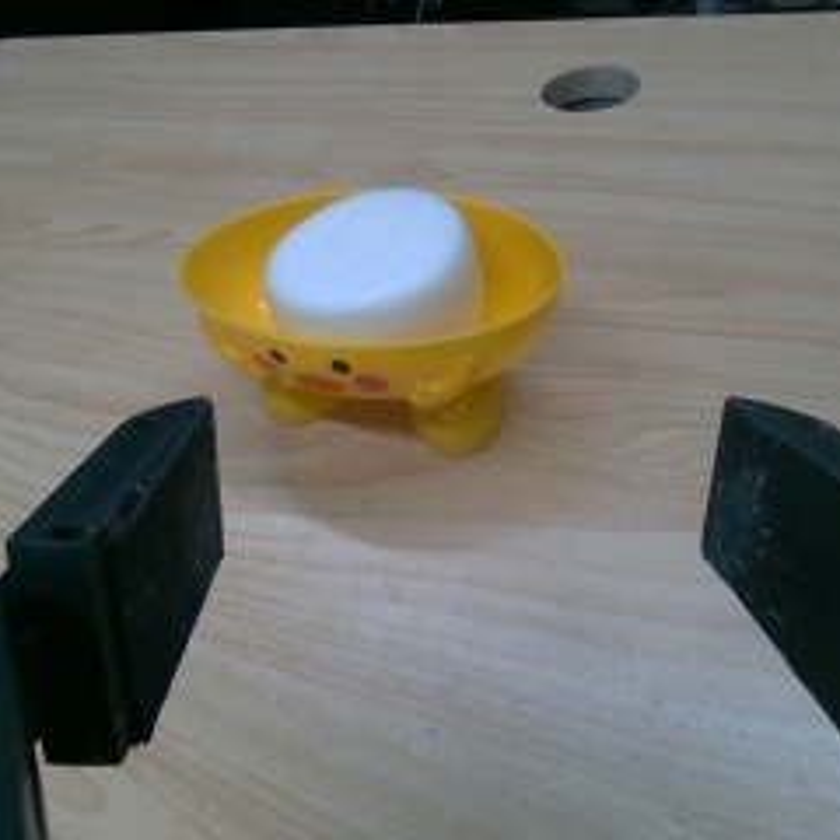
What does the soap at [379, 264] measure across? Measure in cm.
6.4 cm

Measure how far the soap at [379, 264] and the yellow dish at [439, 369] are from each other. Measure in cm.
3.6 cm

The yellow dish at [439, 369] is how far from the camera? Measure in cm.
21.0 cm

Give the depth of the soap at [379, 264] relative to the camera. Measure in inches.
8.6 in

